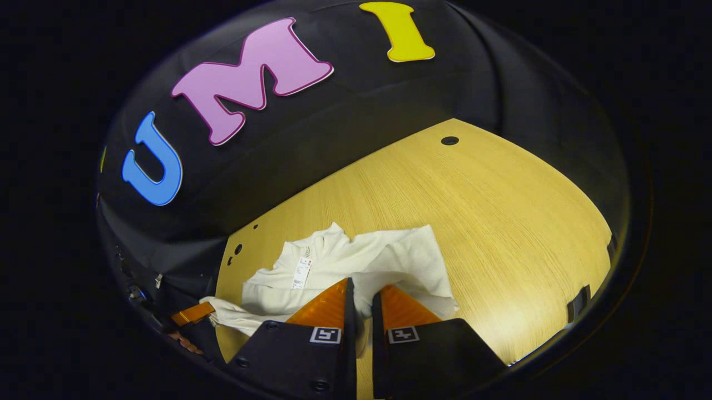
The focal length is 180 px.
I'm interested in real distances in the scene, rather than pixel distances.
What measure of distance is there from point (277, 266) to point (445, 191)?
1.446 feet

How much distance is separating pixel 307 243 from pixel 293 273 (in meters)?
0.091

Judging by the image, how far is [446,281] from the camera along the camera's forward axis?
21.7cm

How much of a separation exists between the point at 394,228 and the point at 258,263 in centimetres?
41.2

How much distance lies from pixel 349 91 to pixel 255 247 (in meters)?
0.611

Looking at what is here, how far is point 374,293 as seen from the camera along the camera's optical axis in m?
0.118

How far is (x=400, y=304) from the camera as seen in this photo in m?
0.096

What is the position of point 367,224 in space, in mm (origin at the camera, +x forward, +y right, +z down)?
(386, 23, 48)

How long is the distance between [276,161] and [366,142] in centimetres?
28.4

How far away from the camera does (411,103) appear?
44.7 centimetres

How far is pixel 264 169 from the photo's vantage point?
475 millimetres

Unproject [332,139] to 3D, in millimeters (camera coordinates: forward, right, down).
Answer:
(482, -69, -216)

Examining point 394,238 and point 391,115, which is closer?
point 394,238

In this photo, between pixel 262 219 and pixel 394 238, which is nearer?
pixel 394 238

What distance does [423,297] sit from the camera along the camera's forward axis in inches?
5.07

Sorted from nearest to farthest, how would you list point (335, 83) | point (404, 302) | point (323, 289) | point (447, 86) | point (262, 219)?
point (404, 302), point (323, 289), point (335, 83), point (447, 86), point (262, 219)

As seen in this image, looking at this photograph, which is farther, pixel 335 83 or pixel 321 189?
pixel 321 189

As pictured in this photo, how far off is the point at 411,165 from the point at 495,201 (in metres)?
0.250

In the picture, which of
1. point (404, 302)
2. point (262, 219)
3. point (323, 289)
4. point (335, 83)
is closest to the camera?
point (404, 302)

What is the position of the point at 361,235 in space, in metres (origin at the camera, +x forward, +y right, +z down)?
(0.338, 0.009, 0.068)

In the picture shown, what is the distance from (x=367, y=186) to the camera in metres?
0.475

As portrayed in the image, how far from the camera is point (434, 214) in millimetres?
324

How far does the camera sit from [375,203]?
41.8 cm
